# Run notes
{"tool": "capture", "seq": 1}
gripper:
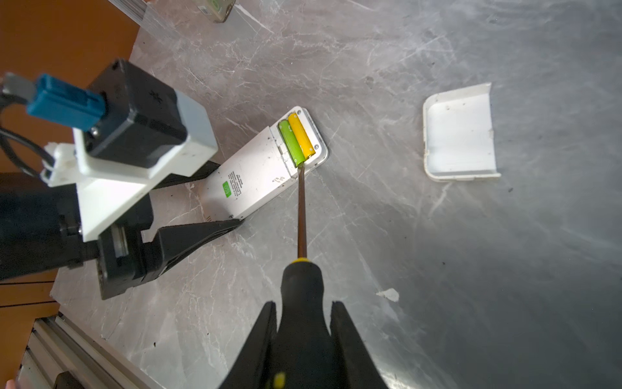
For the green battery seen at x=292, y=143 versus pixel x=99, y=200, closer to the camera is pixel x=99, y=200.
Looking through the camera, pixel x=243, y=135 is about 251 mm away.
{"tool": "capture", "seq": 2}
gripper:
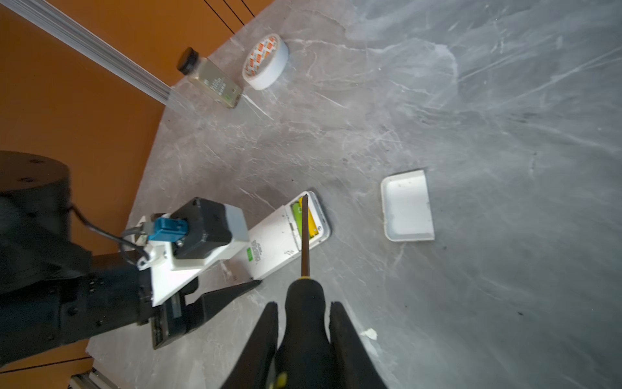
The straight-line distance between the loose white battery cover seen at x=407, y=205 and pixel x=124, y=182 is 720 mm.
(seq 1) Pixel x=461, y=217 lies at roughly 130 mm from the camera.
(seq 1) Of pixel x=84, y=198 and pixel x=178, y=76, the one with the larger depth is pixel x=178, y=76.
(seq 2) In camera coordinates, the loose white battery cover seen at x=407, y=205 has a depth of 192 mm.
